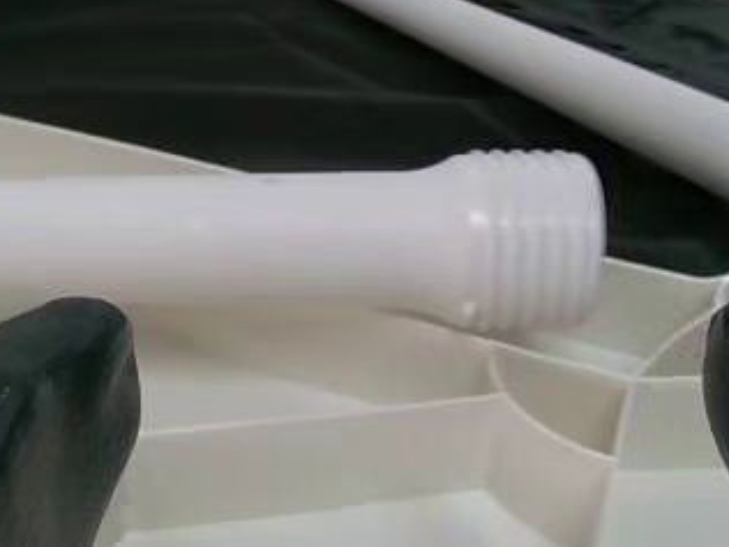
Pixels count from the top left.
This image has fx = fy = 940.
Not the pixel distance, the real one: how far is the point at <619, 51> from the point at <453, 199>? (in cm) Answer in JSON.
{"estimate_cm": 32.7}
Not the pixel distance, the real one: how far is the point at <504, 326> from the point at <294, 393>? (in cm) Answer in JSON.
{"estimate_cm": 6.2}
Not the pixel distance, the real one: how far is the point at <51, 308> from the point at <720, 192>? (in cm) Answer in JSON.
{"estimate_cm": 33.3}
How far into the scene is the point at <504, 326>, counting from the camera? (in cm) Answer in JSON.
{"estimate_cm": 24.2}
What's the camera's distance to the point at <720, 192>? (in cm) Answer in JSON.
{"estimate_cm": 37.6}
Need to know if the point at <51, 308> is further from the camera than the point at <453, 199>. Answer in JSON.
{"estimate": false}
